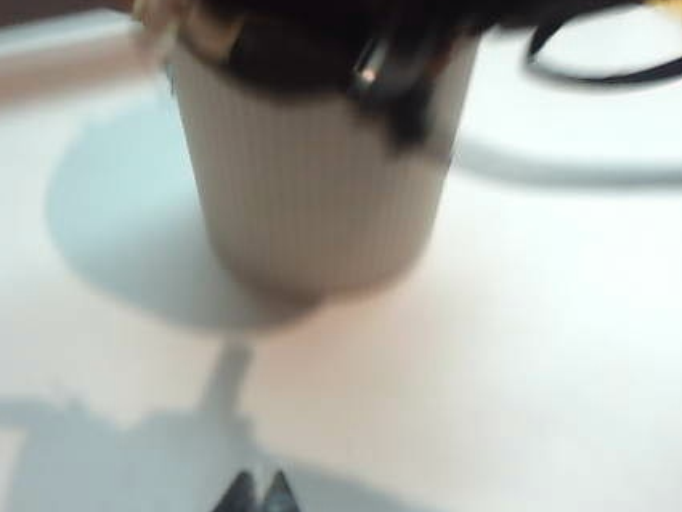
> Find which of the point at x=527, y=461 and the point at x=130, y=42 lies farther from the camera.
The point at x=130, y=42
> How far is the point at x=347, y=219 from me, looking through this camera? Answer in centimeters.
48.4 cm
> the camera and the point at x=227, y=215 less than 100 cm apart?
Yes
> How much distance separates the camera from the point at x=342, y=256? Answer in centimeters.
51.3 cm
